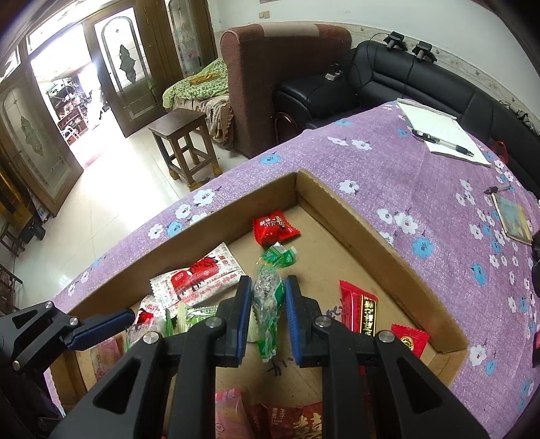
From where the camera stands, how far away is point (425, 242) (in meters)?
0.157

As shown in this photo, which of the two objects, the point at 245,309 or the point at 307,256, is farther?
the point at 307,256

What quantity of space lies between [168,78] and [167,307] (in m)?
3.046

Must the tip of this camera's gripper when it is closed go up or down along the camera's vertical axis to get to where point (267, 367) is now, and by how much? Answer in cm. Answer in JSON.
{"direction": "down", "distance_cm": 5.8}

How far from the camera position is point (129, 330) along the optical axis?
0.107 m

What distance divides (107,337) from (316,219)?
191 millimetres

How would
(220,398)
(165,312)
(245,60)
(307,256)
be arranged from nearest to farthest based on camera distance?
1. (220,398)
2. (165,312)
3. (307,256)
4. (245,60)

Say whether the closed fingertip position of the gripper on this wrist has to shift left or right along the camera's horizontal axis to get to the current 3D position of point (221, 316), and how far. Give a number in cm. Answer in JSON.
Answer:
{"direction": "left", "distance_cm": 2.2}

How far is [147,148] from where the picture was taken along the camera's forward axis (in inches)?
70.65

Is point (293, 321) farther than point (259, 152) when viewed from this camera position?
No

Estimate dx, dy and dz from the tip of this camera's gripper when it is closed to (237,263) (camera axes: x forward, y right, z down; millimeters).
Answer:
(28, -25, -8)

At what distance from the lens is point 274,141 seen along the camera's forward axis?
1.323 m

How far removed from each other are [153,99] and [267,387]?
3.097 meters

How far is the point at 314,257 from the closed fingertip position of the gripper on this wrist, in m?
0.048

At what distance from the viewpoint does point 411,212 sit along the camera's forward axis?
0.578 ft

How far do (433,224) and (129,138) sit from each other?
2.949 meters

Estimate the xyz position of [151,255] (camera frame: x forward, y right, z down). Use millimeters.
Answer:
(135, -87, 21)

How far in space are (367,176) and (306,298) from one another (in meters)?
0.168

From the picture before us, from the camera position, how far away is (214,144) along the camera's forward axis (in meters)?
1.569

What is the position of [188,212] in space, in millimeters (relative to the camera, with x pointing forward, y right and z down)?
(190, -78, -14)

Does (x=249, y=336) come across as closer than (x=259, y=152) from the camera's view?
Yes

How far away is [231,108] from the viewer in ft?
3.718

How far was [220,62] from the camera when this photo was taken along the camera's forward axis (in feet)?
5.820

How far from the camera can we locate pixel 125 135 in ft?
6.879

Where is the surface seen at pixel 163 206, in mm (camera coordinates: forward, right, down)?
(1267, -706, -140)

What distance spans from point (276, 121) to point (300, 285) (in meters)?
1.240

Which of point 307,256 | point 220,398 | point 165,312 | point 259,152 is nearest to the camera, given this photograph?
point 220,398
